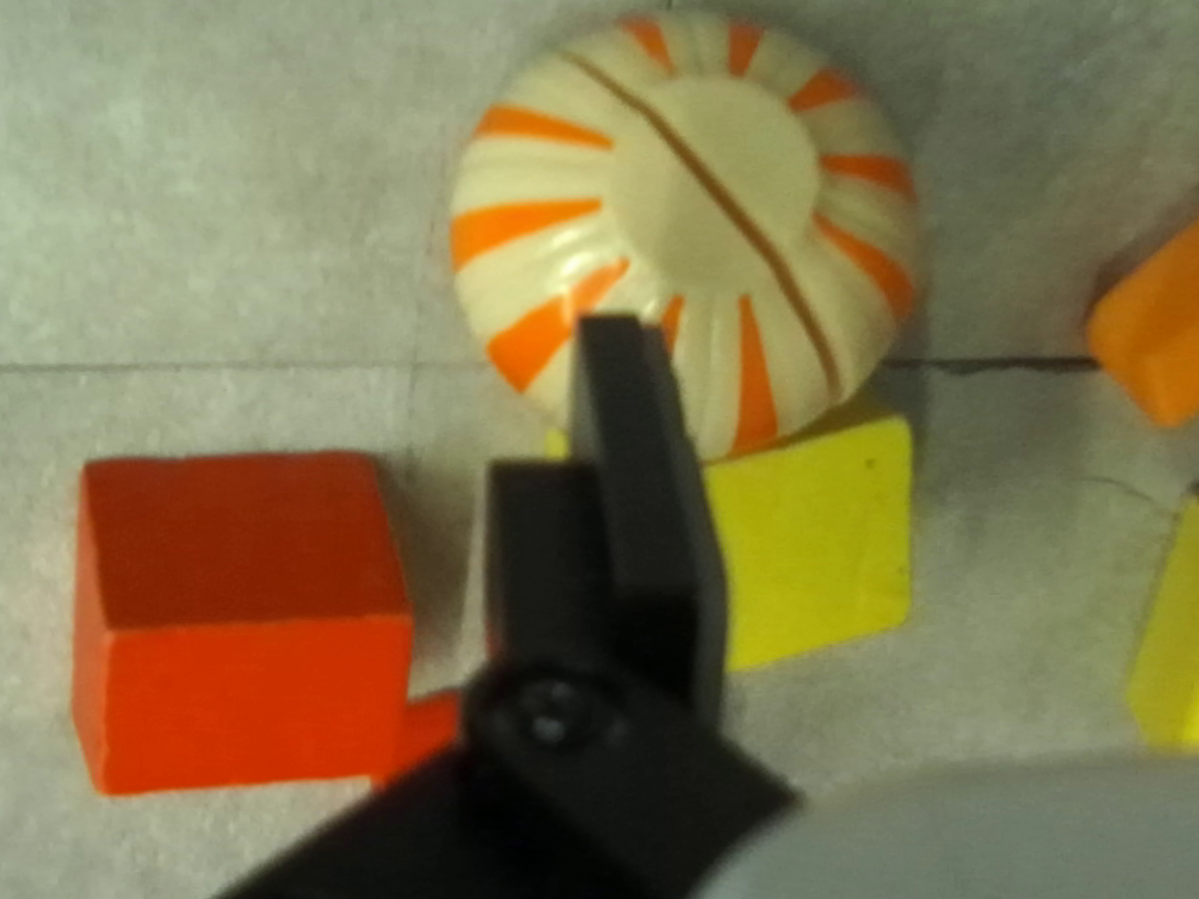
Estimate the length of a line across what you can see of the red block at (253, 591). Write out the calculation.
True size ≈ 4.3 cm
Opposite edges: (244, 457), (266, 782)
Size in the image = √((266 - 244)² + (782 - 457)²) = 326 px
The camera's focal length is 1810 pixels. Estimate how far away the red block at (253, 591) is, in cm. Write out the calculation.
Depth = focal length · true size / size in the image = 1810 · 4.3 / 326 = 23.9 cm
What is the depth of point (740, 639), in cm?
23.7
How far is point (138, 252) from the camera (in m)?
0.23
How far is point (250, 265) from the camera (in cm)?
23.6
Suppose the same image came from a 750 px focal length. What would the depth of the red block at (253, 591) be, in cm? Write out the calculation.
Depth = focal length · true size / size in the image = 750 · 4.3 / 326 = 9.9 cm
